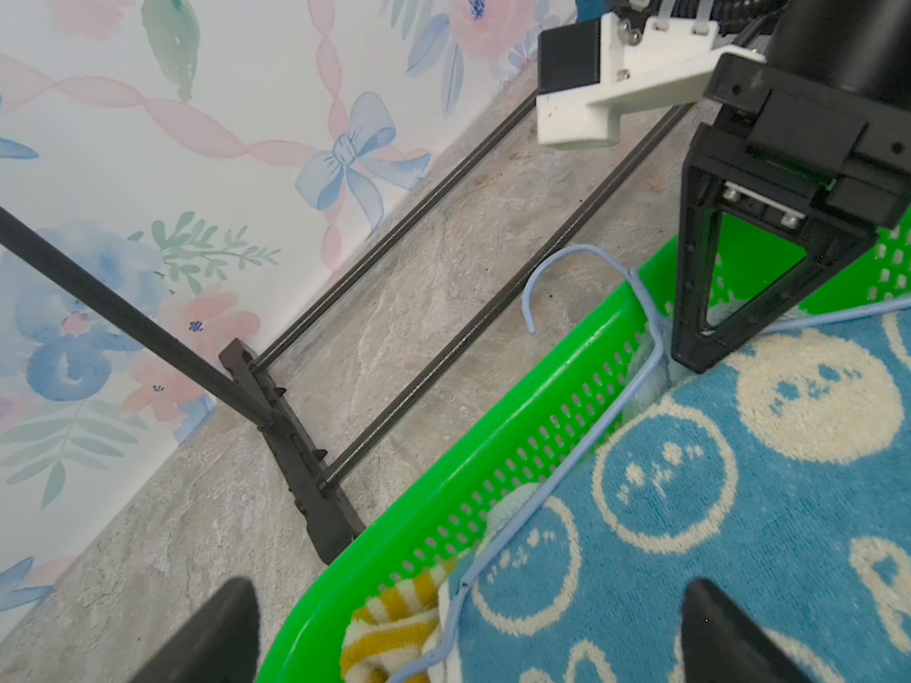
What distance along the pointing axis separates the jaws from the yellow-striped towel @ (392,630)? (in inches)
about 3.2 inches

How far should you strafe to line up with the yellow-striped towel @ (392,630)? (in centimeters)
left 3.7 centimeters

